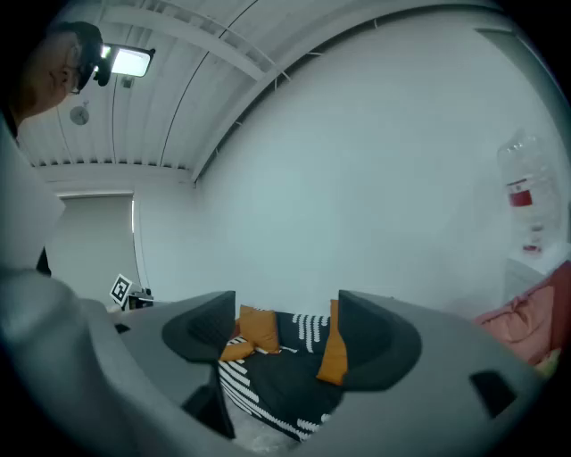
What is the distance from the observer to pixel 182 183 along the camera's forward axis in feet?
5.942

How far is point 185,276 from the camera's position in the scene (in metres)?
1.556

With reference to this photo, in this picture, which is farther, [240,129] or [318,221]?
[240,129]

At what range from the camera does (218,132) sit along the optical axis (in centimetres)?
129.3

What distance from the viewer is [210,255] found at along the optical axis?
1914 millimetres

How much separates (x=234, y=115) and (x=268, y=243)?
1.392 meters

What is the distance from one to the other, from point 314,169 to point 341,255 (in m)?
0.589

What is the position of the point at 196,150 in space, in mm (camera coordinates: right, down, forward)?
(-1281, -1093, 1600)

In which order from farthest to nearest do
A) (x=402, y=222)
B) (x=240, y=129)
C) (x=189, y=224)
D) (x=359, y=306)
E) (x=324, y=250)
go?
(x=189, y=224) > (x=240, y=129) > (x=324, y=250) > (x=402, y=222) > (x=359, y=306)

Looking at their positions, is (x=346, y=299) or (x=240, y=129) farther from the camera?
(x=240, y=129)

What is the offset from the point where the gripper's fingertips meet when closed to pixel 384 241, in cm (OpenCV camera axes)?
(54.5, 3.2, 52.1)

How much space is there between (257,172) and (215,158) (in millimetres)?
1016

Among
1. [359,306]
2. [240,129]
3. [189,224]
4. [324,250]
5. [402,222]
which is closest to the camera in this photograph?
[359,306]

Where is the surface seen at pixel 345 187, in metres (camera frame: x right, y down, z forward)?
(0.359, -0.225, 0.744)

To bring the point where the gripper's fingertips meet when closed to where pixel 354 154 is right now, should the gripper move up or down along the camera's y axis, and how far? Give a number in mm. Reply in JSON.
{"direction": "up", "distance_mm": 473}

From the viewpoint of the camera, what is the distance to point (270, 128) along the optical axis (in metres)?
1.072

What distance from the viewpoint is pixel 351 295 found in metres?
0.075

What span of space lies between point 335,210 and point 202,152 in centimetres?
190.6

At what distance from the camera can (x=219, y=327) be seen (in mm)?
64

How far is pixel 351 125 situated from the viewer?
2.223 feet

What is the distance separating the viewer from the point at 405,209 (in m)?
0.557

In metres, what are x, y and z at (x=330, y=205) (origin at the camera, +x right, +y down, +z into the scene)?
(0.282, -0.125, 0.809)

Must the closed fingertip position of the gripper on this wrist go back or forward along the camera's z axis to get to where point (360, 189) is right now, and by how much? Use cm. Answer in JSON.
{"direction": "forward", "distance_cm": 58.6}

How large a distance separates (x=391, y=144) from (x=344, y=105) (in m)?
0.417

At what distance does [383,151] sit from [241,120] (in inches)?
60.76

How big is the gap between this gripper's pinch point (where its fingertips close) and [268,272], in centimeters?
111.1

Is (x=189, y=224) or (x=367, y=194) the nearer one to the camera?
(x=367, y=194)
